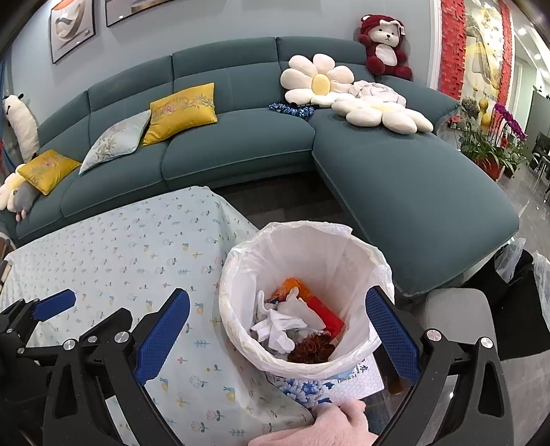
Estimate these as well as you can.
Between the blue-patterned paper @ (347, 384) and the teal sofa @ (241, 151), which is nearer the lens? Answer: blue-patterned paper
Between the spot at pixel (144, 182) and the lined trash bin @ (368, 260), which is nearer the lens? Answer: lined trash bin @ (368, 260)
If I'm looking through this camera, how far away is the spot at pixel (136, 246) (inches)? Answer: 15.9
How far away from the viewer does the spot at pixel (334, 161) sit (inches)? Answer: 29.7
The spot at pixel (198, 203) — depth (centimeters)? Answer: 49.0
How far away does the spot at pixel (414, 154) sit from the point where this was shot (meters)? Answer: 0.646
